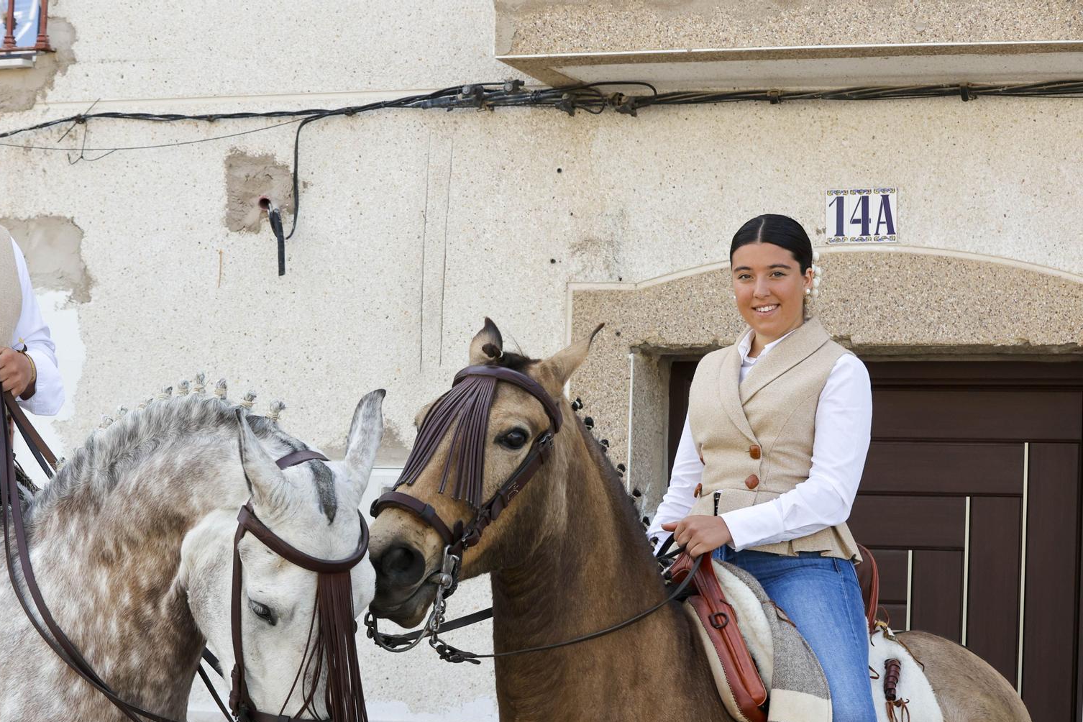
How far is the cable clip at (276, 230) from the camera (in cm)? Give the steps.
Endpoints: (263, 197), (284, 274)
True size ≈ 36.1 cm
Size in the image = √((284 - 263)² + (274 - 197)²) = 80 px
Focal length ≈ 1390 px
Depth = focal length · true size / size in the image = 1390 · 36.1 / 80 = 627.2 cm
